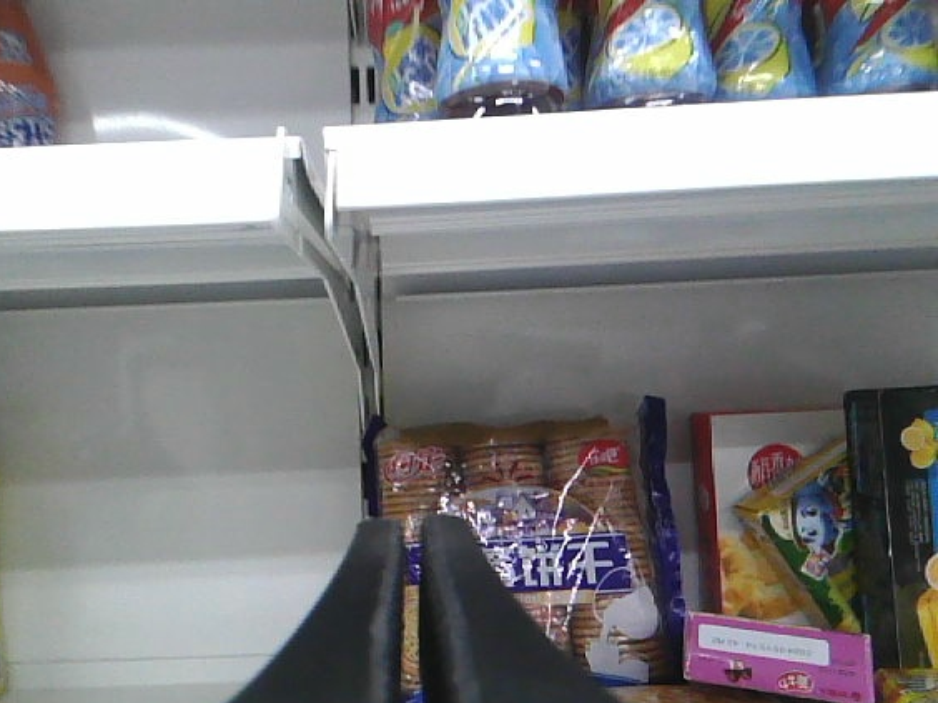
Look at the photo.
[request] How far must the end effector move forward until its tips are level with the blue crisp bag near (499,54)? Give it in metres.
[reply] 0.286 metres
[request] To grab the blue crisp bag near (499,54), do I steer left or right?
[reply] right
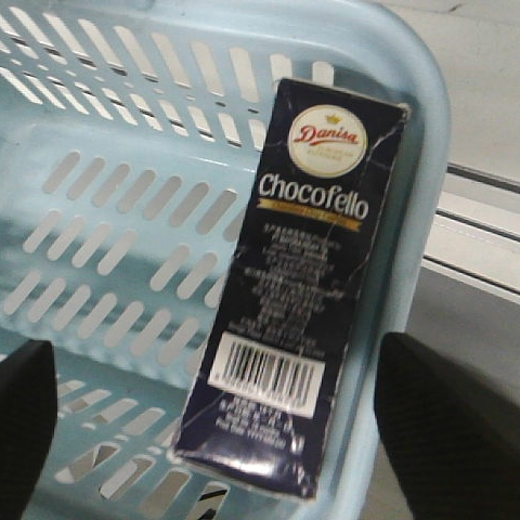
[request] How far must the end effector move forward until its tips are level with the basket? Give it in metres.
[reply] 0.251 metres
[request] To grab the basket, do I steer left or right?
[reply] left
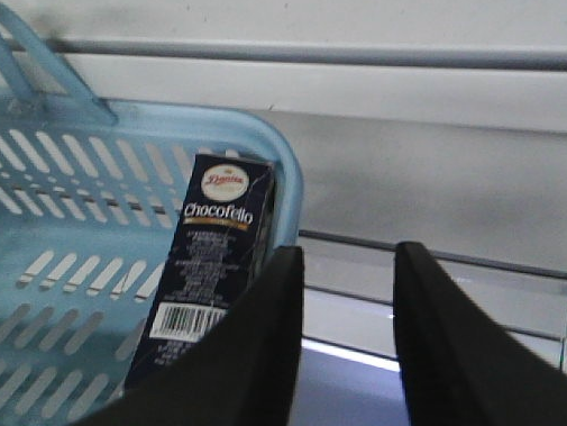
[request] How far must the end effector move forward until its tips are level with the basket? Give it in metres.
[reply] 0.226 metres
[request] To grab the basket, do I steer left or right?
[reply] left
